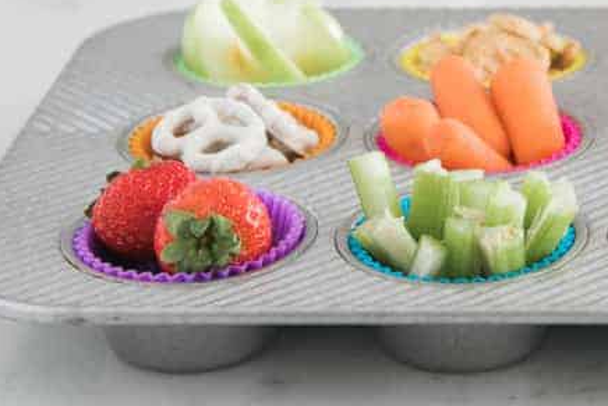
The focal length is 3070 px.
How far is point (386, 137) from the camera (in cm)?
106.3
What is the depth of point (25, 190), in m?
1.02
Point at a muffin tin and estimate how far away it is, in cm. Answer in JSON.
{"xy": [605, 194], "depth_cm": 102.4}
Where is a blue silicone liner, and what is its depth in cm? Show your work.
Location: (477, 279)
Edges: (349, 249), (558, 260)
Apparent size = sqrt((558 - 349)^2 + (260 - 249)^2) = 209 px
Actual size: about 6.7 cm
Depth = focal length * actual size / apparent size = 3070 * 6.7 / 209 = 98.4 cm
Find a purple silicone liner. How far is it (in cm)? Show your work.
Location: (149, 274)
Edges: (85, 265), (306, 232)
Apparent size = sqrt((306 - 85)^2 + (265 - 232)^2) = 223 px
Actual size: about 7.2 cm
Depth = focal length * actual size / apparent size = 3070 * 7.2 / 223 = 99.1 cm
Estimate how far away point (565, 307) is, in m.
0.94
